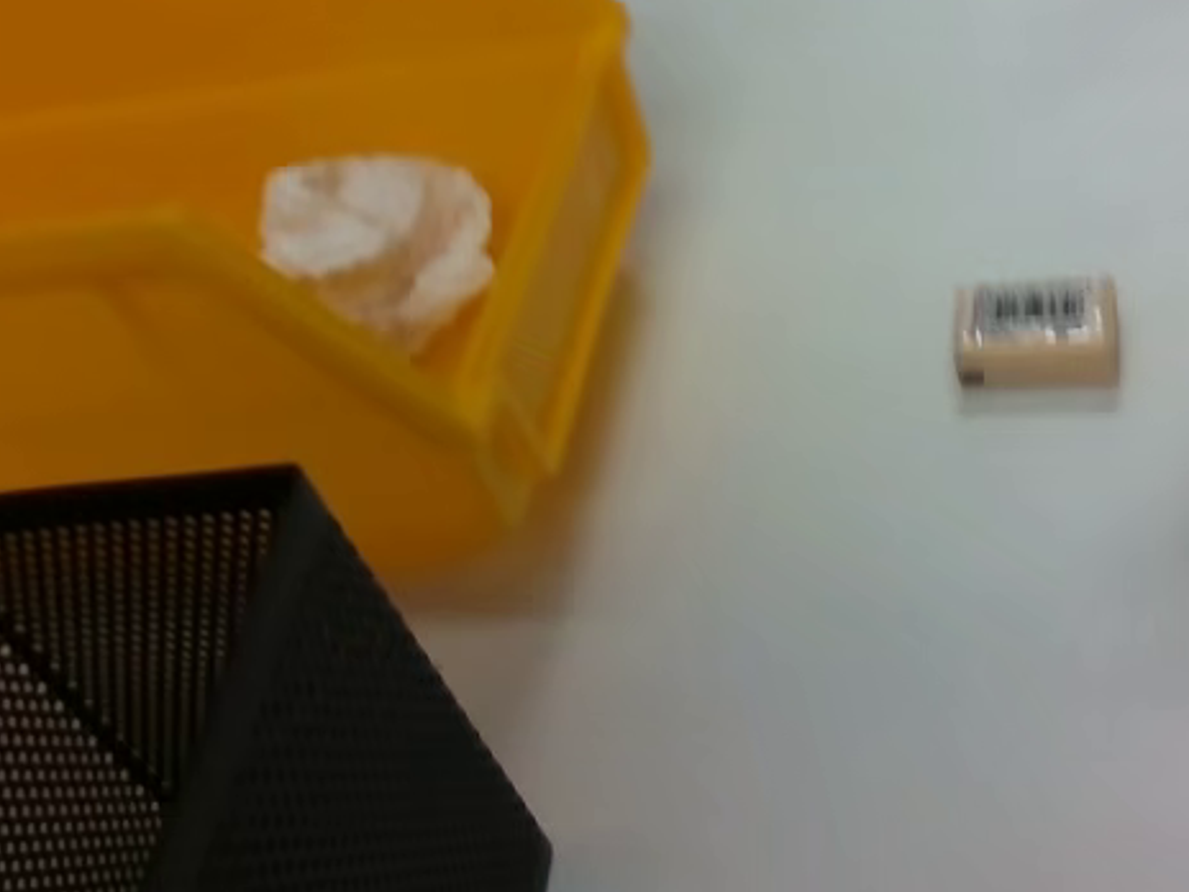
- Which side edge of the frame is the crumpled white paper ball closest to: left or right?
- left
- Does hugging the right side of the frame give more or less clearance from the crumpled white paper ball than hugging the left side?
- more
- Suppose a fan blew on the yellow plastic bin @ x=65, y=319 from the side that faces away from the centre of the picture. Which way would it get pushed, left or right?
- right
